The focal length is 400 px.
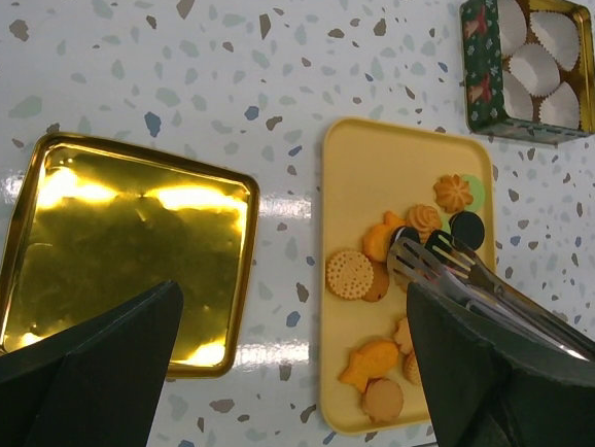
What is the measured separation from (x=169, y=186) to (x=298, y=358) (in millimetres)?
192

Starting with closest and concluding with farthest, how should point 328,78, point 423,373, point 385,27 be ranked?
point 423,373, point 328,78, point 385,27

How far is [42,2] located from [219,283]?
26.5cm

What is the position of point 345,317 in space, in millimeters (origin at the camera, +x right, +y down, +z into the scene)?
(47, 91, 388)

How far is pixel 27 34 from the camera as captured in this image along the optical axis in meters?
0.32

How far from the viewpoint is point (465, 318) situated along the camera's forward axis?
4.00 inches

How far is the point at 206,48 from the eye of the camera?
366mm

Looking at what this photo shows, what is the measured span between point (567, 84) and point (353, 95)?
31.0 centimetres

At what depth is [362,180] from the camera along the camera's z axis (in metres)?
0.41

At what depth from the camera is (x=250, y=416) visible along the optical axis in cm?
35.1

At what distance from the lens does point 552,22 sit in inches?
19.97

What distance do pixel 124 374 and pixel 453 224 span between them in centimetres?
40.1

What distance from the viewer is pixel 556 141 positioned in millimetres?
511

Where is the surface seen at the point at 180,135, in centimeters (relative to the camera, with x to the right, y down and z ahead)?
(-10.1, -7.6, 35.2)

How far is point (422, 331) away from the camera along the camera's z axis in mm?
125

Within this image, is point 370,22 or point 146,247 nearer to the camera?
point 146,247

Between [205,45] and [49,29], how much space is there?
12.1 centimetres

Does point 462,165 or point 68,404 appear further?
point 462,165

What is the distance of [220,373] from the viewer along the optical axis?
1.105ft

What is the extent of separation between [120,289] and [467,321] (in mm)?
290

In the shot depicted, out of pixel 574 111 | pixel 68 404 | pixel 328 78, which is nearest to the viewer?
pixel 68 404

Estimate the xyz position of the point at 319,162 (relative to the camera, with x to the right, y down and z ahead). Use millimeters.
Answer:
(22, -61, 397)

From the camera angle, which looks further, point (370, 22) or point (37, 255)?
point (370, 22)
